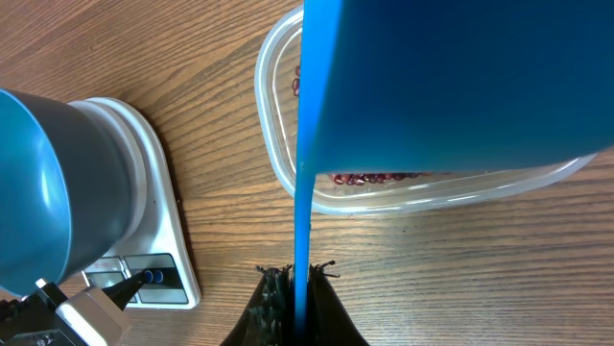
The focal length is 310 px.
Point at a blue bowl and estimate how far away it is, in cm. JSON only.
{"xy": [64, 183], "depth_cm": 20.8}
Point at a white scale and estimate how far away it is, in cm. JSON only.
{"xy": [150, 251], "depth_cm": 30.2}
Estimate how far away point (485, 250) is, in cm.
21.1
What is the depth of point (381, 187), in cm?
18.4
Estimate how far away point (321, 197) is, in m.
0.179
